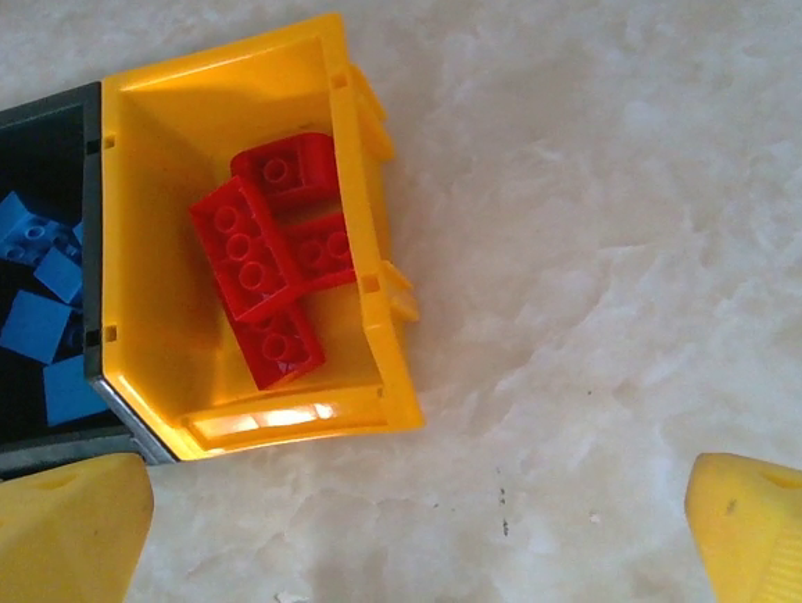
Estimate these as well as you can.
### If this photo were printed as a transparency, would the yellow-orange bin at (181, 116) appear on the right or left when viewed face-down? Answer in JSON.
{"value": "right"}

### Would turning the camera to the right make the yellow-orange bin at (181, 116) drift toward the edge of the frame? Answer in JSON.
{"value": "yes"}

